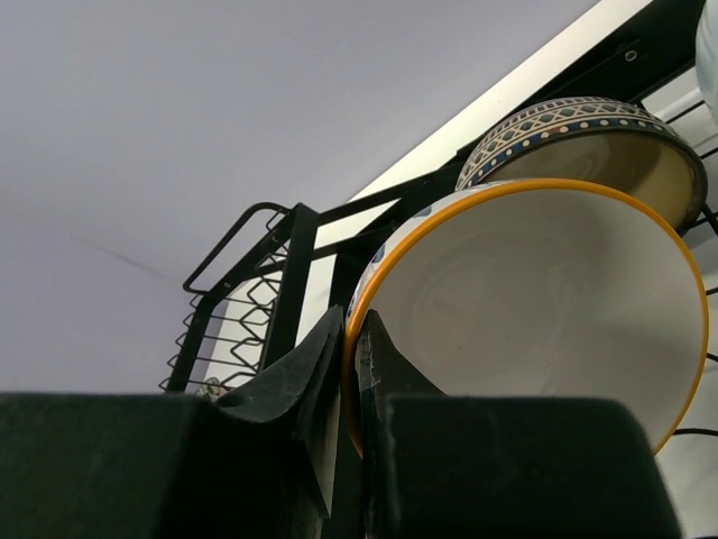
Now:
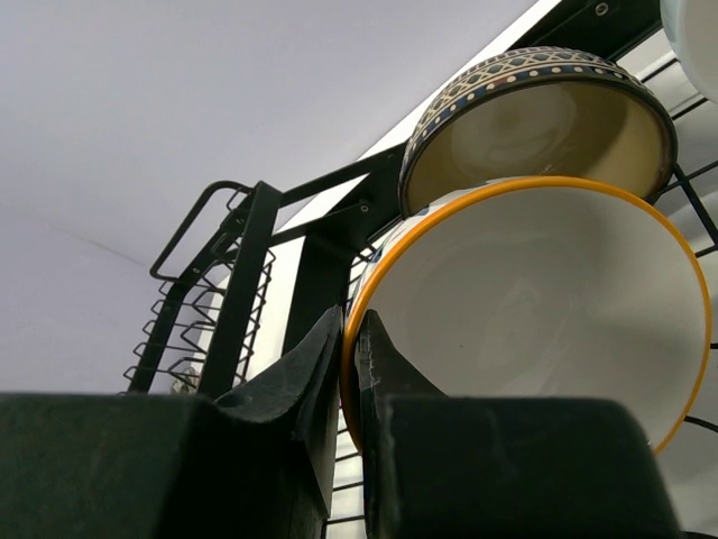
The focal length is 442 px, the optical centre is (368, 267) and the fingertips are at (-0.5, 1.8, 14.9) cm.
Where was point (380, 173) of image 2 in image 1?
[413, 197]
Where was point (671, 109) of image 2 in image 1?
[696, 147]
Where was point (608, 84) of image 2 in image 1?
[651, 134]
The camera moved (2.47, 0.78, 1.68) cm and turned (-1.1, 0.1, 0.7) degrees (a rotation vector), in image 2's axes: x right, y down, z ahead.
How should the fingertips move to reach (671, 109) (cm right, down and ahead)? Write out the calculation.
In image 1: (696, 147)
Lens distortion: small
Corrected for the turn = (696, 147) rotated by (1.1, -0.1, -0.7) degrees = (695, 134)
Parallax in y = 134 - 109 = 25 px
Pixels from centre = 134 - 267 = -133 px
Depth = (focal length * move down - pixels from centre * move ahead) / parallax = (442 * 0.78 - (-133) * 1.68) / 25 = (344.76 - (-223.44)) / 25 = 568.2 / 25 = 22.7 cm
Right of the camera: about 15.8 cm
Down from the camera: about -8.2 cm
From the fingertips = (right, down, depth) - fingertips = (15.8, -8.2, 22.7) - (-0.5, 1.8, 14.9) = (16.3, -10.0, 7.8) cm
Would the fingertips close on that exact spot? no
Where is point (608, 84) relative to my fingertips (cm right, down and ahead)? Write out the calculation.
In image 1: (651, 134)
Lens distortion: small
Corrected for the turn = (651, 134) rotated by (1.1, -0.1, -0.7) degrees = (650, 121)
Parallax in x = 650 - 608 = 42 px
Pixels from centre = 650 - 368 = 282 px
Depth = (focal length * move right - pixels from centre * move ahead) / parallax = (442 * 2.47 - 282 * 1.68) / 42 = (1091.74 - 473.76) / 42 = 617.98 / 42 = 14.7 cm
Right of the camera = (x - centre x) * depth / focal length = (608 - 368) * 14.7 / 442 = 8.0 cm
Down from the camera = (y - centre y) * depth / focal length = (84 - 267) * 14.7 / 442 = -6.1 cm
From the fingertips = (right, down, depth) - fingertips = (8.0, -6.1, 14.7) - (-0.5, 1.8, 14.9) = (8.5, -7.9, -0.2) cm
Would the fingertips close on that exact spot? no
